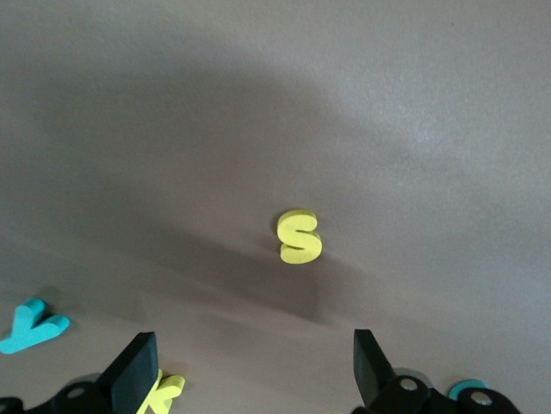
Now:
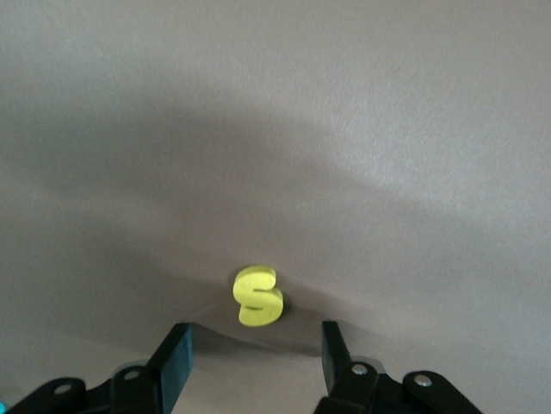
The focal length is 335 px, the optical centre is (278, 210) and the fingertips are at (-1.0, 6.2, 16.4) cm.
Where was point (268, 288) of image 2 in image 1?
[309, 230]
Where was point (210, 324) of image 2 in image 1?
[253, 260]
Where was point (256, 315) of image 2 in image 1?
[297, 254]
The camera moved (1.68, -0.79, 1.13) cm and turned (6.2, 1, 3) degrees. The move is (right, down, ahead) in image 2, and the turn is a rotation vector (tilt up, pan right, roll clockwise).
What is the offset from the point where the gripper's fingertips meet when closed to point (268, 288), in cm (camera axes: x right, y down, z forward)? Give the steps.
In image 1: (309, 230)
Lens distortion: small
Corrected for the turn = (309, 230) rotated by (-6.2, -1, -3) degrees = (305, 265)
Parallax in x = 305 - 268 = 37 px
Pixels from centre = 305 - 278 = 27 px
Depth = (focal length × move right - pixels from centre × move ahead) / parallax = (335 × 1.68 - 27 × 1.13) / 37 = (562.8 - 30.51) / 37 = 532.29 / 37 = 14.4 cm
Right of the camera = (x - centre x) × depth / focal length = (268 - 278) × 14.4 / 335 = -0.4 cm
Down from the camera = (y - centre y) × depth / focal length = (288 - 210) × 14.4 / 335 = 3.4 cm
Offset = (right, down, depth) - fingertips = (-0.4, 3.4, 14.4) - (-1.0, 6.2, 16.4) = (0.6, -2.8, -2.0) cm
Between the fingers? no
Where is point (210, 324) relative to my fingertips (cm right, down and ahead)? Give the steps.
In image 1: (253, 260)
Lens distortion: small
Corrected for the turn = (253, 260) rotated by (-6.2, -1, -3) degrees = (250, 299)
Parallax in x = 250 - 210 = 40 px
Pixels from centre = 250 - 278 = -28 px
Depth = (focal length × move right - pixels from centre × move ahead) / parallax = (335 × 1.68 - (-28) × 1.13) / 40 = (562.8 - (-31.64)) / 40 = 594.44 / 40 = 14.9 cm
Right of the camera = (x - centre x) × depth / focal length = (210 - 278) × 14.9 / 335 = -3.0 cm
Down from the camera = (y - centre y) × depth / focal length = (324 - 210) × 14.9 / 335 = 5.1 cm
Offset = (right, down, depth) - fingertips = (-3.0, 5.1, 14.9) - (-1.0, 6.2, 16.4) = (-2.0, -1.1, -1.5) cm
Between the fingers? maybe
